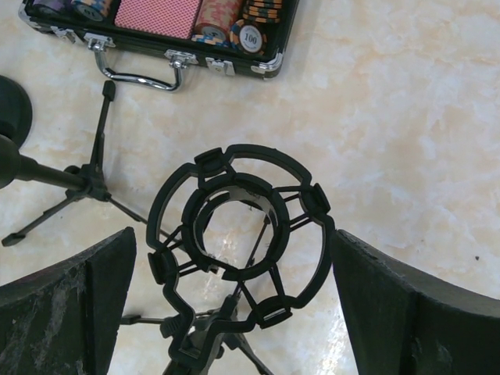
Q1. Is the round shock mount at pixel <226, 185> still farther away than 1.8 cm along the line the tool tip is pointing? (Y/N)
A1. Y

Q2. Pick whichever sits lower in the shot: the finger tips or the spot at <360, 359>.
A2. The spot at <360, 359> is lower in the shot.

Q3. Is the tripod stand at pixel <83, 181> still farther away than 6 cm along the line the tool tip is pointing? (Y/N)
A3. Y

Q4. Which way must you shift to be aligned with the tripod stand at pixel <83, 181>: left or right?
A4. From what I can see, left.

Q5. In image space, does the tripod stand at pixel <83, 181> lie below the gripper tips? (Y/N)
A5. N.

